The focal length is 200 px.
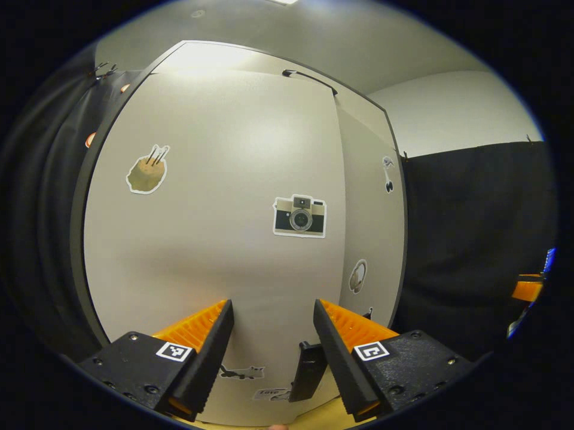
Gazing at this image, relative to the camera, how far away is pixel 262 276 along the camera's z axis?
0.148 metres

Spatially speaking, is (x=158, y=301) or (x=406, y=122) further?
(x=406, y=122)

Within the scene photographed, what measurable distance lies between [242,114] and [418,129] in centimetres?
275.3

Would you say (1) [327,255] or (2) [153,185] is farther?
(1) [327,255]

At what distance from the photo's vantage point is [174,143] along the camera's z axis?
0.132m

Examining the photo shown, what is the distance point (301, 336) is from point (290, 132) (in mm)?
230

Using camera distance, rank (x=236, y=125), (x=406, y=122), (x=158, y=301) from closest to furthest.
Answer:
1. (x=158, y=301)
2. (x=236, y=125)
3. (x=406, y=122)

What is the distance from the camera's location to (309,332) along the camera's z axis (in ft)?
0.509

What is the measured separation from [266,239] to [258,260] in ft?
0.065

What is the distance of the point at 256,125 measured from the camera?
0.164m

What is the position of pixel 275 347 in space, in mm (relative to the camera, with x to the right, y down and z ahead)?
(-9, 143, 141)

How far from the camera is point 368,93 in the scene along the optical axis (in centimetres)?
171.7

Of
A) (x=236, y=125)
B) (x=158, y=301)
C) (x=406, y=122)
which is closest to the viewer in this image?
(x=158, y=301)

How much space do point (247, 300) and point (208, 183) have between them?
0.113 meters

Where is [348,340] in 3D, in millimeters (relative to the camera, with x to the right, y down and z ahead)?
(36, 78, 81)

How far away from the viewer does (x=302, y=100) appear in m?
0.191

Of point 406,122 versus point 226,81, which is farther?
point 406,122

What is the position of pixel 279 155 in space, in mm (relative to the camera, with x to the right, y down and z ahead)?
(-6, -62, 168)

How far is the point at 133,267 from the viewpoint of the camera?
106 mm

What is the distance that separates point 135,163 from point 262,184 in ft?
0.373

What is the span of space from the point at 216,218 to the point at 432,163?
1.058 m

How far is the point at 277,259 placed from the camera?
0.507ft

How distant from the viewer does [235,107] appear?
158 millimetres
